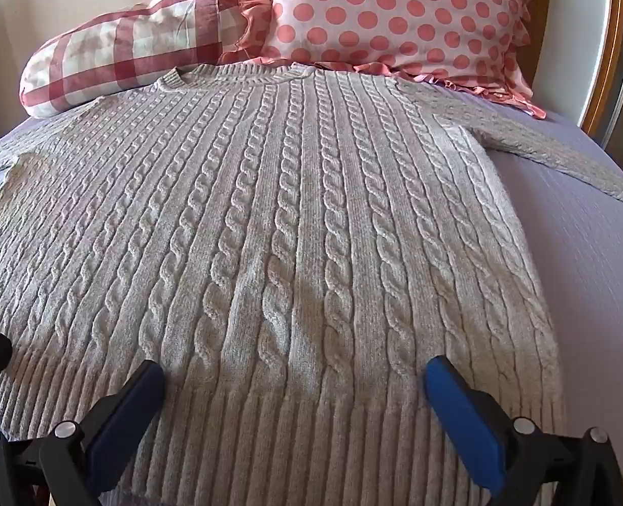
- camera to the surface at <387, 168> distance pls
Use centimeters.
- 20.0 cm.
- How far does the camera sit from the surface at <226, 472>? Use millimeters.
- 80 mm.
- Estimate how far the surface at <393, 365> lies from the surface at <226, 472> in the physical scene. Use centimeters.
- 7.1 cm.
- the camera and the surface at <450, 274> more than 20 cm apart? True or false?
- False.
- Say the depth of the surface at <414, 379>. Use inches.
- 4.1 in.
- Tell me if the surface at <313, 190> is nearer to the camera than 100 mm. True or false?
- False.
